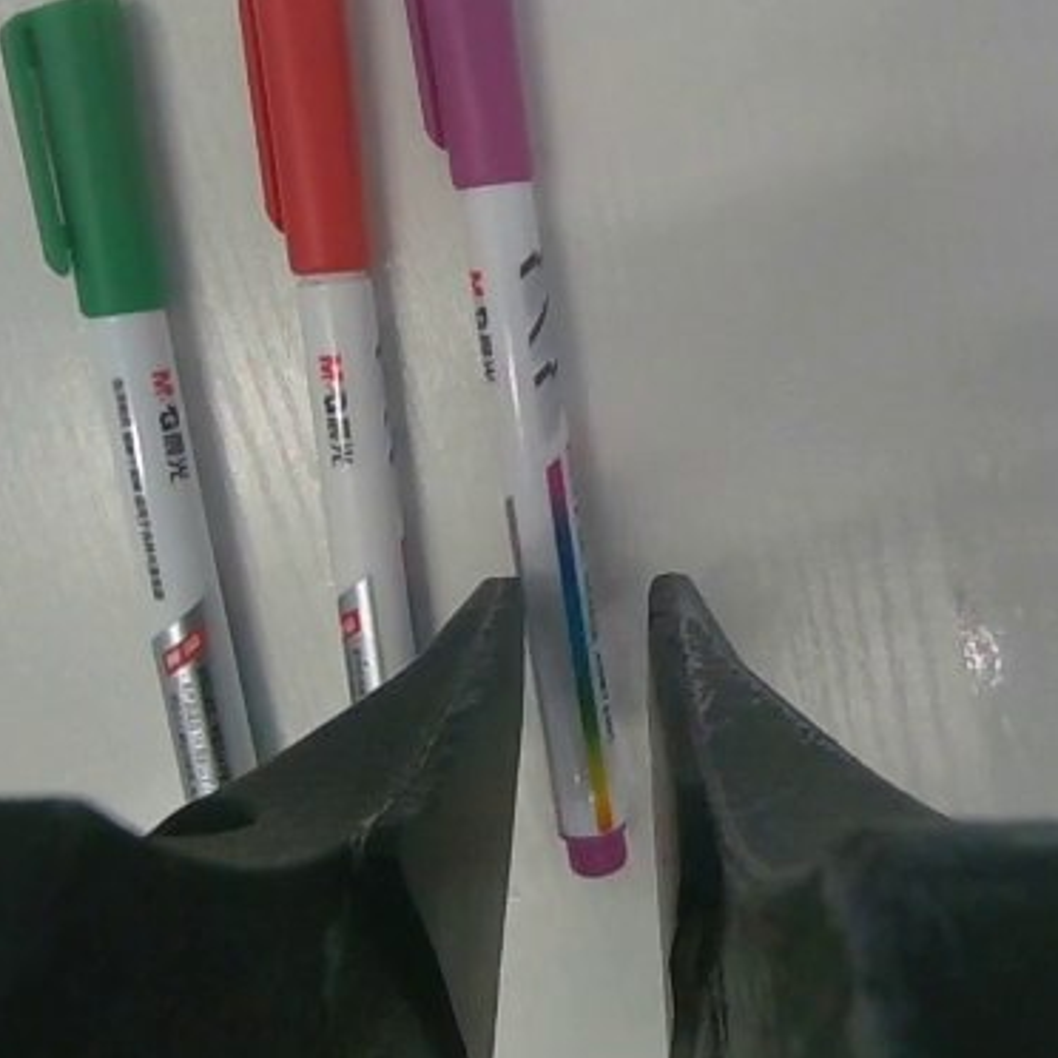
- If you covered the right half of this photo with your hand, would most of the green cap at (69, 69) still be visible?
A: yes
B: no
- A: yes
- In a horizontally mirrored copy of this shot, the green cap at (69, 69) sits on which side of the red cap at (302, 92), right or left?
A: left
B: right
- B: right
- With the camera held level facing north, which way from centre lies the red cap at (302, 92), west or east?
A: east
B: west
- B: west
